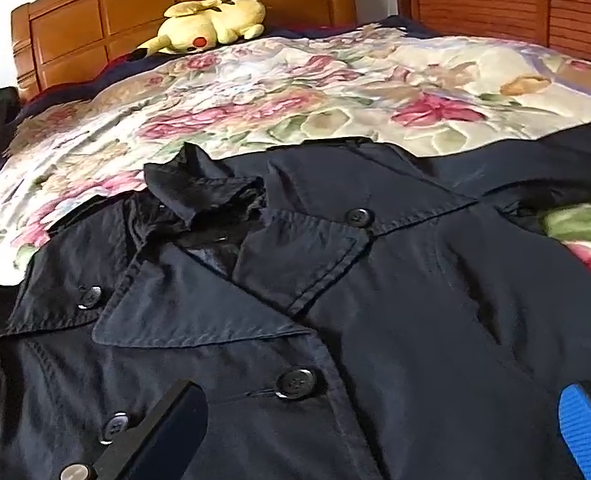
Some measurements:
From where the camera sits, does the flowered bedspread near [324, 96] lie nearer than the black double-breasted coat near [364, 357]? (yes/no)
no
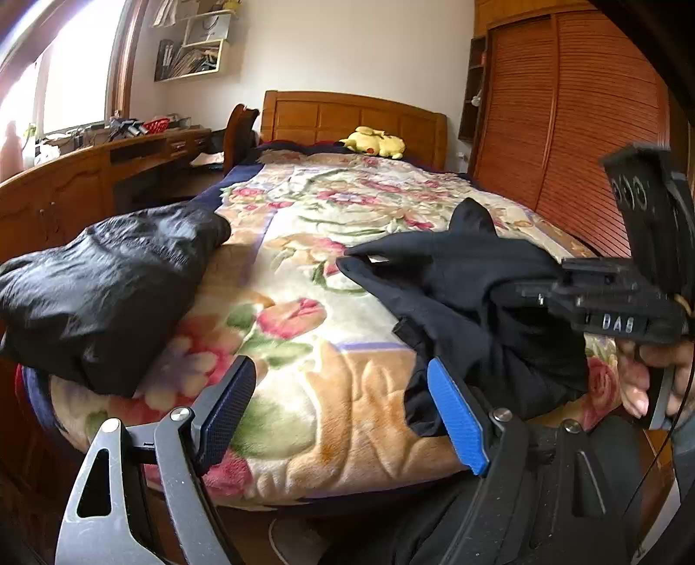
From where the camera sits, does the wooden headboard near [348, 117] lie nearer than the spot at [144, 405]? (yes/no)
no
